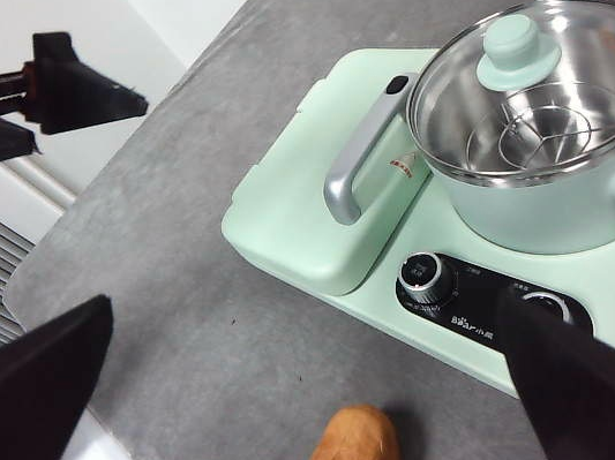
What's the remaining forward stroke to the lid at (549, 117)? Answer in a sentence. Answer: The approach depth from the fingertips to the lid at (549, 117) is about 23.0 cm.
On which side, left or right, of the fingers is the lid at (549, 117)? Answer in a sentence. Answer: To bring the tool in line with the lid at (549, 117), nudge it right.
